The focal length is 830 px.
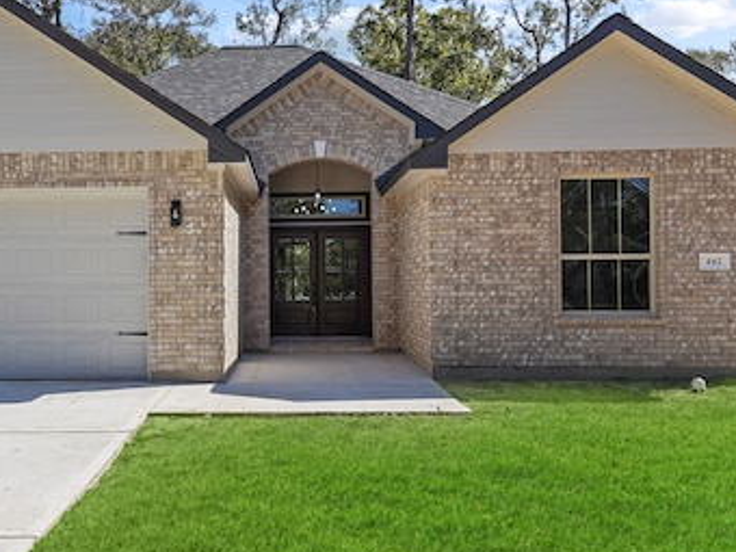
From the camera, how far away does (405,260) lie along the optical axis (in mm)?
14429

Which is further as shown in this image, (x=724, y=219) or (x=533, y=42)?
(x=533, y=42)

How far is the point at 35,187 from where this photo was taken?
10.8 metres

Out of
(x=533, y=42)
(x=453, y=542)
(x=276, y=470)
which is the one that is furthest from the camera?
(x=533, y=42)

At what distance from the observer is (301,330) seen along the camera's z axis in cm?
1632

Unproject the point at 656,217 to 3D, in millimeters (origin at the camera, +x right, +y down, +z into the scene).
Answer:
(3858, -792, 12081)

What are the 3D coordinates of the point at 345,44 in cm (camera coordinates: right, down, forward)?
(-100, -959, 3487)

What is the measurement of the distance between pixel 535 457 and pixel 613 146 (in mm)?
6348

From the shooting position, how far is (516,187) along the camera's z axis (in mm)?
11815

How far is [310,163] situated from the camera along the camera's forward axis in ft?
52.7

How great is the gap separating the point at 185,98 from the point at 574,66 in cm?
817

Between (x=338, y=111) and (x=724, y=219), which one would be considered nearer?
(x=724, y=219)

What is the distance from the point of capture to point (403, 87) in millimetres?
18540

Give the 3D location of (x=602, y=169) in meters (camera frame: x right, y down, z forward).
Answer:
(3.13, -1.44, 11.96)

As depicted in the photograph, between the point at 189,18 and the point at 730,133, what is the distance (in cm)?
2447

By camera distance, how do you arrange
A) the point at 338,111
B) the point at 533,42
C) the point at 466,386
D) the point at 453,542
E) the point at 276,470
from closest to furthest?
1. the point at 453,542
2. the point at 276,470
3. the point at 466,386
4. the point at 338,111
5. the point at 533,42

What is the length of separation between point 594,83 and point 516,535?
8.33 metres

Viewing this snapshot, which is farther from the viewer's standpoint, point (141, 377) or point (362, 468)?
point (141, 377)

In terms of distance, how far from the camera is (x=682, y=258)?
12.1 m

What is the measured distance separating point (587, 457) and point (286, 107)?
10.4m

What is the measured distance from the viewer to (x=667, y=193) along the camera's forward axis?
12.0 metres

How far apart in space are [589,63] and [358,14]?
23.3 metres

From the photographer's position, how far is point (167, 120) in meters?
10.9
